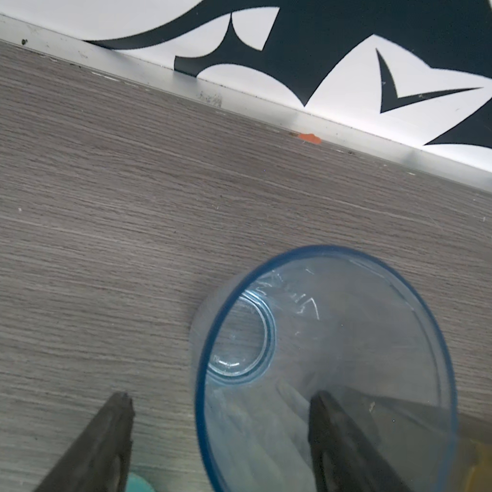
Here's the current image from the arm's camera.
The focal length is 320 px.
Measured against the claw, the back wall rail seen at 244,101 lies right.
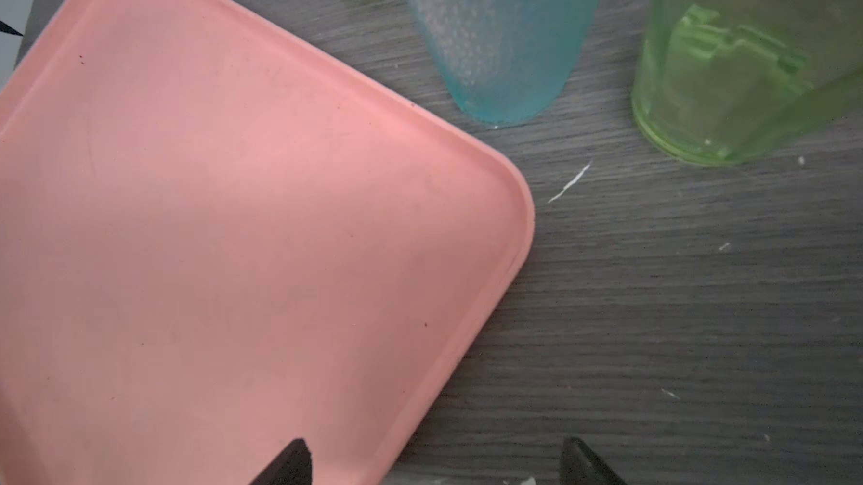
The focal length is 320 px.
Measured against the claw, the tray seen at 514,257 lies right.
